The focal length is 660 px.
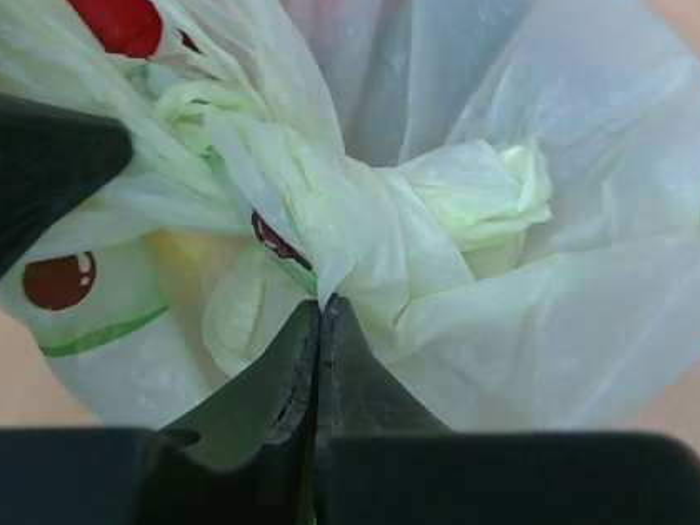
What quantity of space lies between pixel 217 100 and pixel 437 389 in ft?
0.322

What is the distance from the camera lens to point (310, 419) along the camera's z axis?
88 mm

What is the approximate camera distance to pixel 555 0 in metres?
0.233

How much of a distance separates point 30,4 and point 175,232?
69mm

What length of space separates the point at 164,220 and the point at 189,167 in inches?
0.67

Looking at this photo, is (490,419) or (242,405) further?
(490,419)

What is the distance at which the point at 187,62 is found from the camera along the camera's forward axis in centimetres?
17.4

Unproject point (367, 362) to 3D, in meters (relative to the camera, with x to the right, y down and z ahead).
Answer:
(0.003, 0.016, 0.104)

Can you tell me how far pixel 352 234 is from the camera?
0.489 feet

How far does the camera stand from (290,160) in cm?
15.1

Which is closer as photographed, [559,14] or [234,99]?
[234,99]

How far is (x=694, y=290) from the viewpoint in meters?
0.224

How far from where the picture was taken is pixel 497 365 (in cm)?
19.5

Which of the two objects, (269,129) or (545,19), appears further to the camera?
(545,19)

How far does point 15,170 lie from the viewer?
142 mm

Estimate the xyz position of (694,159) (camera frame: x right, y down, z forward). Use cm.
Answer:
(11.8, -3.6, 22.4)

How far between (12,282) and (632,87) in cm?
20.5

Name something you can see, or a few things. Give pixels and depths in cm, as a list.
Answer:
- knot (379,200): 15.6 cm
